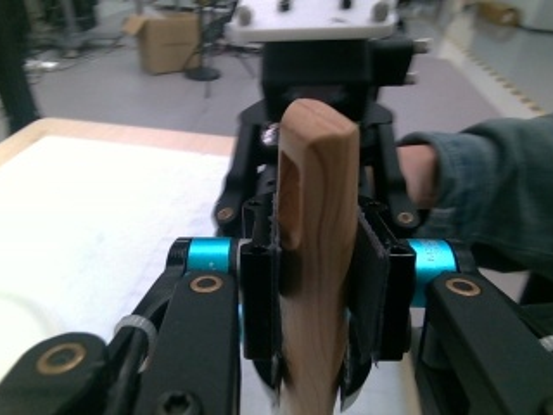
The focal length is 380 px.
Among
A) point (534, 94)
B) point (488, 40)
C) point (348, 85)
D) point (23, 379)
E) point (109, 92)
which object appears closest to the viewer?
point (23, 379)

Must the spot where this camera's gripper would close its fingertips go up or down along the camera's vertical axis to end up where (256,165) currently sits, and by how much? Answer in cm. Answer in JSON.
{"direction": "up", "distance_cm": 2.6}

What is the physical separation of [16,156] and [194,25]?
2.476m

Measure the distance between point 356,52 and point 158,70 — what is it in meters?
2.866

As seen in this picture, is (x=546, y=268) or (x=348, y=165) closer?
(x=348, y=165)

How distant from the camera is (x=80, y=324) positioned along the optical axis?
317 millimetres

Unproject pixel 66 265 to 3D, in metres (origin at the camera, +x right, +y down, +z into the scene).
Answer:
(-0.208, 0.057, 0.369)

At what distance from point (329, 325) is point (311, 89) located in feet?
0.300

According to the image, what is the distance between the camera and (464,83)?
300.3cm

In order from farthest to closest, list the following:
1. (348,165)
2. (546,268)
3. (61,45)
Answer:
1. (61,45)
2. (546,268)
3. (348,165)

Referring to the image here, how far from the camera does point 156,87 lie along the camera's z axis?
99.24 inches

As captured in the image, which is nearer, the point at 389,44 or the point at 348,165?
the point at 348,165

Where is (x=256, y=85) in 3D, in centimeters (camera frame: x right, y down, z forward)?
(-14.4, -87.9, 270.3)

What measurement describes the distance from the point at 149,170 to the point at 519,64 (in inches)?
147.41

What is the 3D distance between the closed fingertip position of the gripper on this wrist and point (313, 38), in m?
0.068

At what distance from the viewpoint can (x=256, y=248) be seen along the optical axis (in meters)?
0.077

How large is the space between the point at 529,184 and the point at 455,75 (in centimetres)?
335.1

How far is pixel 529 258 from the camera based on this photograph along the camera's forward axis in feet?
0.975

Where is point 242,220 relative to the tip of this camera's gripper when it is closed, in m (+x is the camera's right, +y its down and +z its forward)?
(-0.023, -0.002, 0.040)

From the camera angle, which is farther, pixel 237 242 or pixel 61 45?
pixel 61 45

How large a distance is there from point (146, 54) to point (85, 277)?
2.659 metres

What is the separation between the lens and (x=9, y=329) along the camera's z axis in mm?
296

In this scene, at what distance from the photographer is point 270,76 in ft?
0.455

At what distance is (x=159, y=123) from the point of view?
2062mm

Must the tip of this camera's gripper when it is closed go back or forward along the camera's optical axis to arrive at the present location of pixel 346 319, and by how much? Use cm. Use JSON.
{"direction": "back", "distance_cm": 2.4}

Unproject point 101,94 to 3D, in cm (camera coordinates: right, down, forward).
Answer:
(-111.0, -71.7, 235.9)

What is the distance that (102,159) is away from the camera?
536 millimetres
